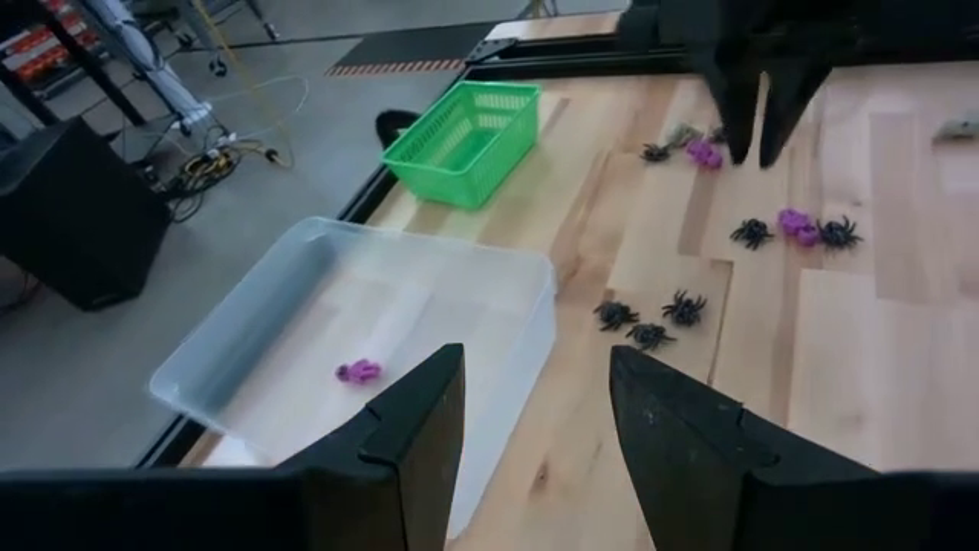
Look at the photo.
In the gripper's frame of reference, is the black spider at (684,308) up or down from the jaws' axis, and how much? For the arm to point straight at the black spider at (684,308), its up/down shift in the gripper's frame is 8.4 cm down.
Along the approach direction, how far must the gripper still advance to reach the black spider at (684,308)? The black spider at (684,308) lies ahead of the gripper tips, along the gripper axis, by 22.9 cm.
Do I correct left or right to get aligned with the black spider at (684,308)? Relative to my fingers, the black spider at (684,308) is on my right.
